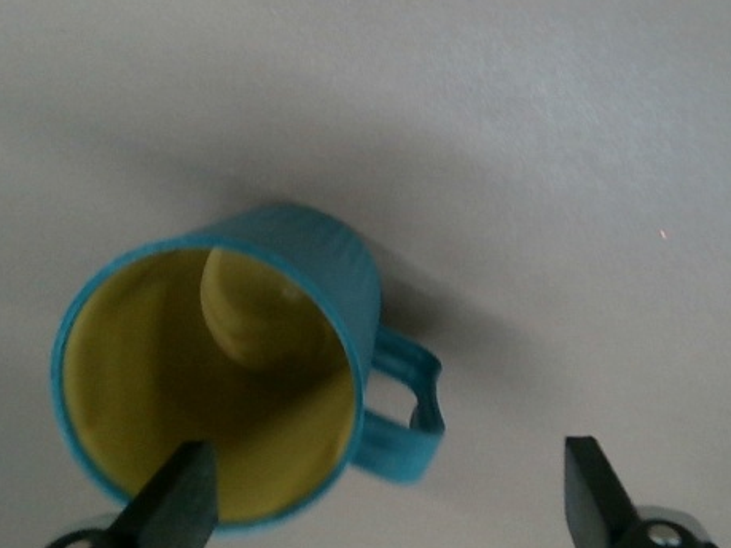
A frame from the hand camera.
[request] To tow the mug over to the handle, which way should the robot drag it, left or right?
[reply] right
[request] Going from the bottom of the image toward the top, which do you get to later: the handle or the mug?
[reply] the mug
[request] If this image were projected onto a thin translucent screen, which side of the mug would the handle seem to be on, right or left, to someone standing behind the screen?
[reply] left
